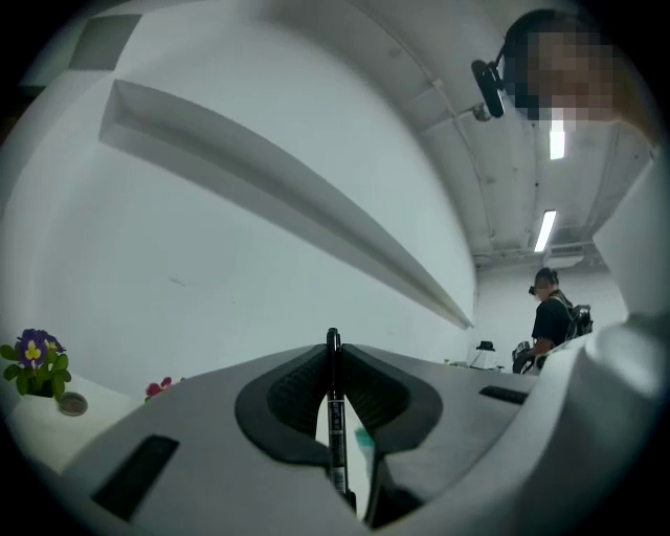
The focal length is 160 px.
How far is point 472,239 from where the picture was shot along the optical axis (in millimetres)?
2641

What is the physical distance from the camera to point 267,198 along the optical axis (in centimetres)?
51.8

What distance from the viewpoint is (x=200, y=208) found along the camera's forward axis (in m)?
0.383

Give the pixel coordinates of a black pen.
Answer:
[335, 417]

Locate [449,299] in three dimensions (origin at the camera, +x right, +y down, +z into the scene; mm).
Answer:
(1221, 343, 1435)

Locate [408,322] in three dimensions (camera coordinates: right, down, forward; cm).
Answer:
(54.8, 40.6, 105.9)

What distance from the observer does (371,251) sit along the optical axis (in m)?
0.836

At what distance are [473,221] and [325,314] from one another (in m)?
3.181

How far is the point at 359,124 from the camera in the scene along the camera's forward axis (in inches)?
25.64

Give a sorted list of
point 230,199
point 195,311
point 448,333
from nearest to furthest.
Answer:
1. point 195,311
2. point 230,199
3. point 448,333

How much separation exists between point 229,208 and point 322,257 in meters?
0.385

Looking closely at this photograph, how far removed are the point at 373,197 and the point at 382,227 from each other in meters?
0.137

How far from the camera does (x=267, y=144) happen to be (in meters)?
0.378

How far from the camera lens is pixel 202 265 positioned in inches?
15.13

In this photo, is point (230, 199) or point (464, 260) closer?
point (230, 199)

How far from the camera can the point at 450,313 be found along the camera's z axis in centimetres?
186.8

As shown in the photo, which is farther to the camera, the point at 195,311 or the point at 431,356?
the point at 431,356

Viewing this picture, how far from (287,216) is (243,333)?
43.3cm
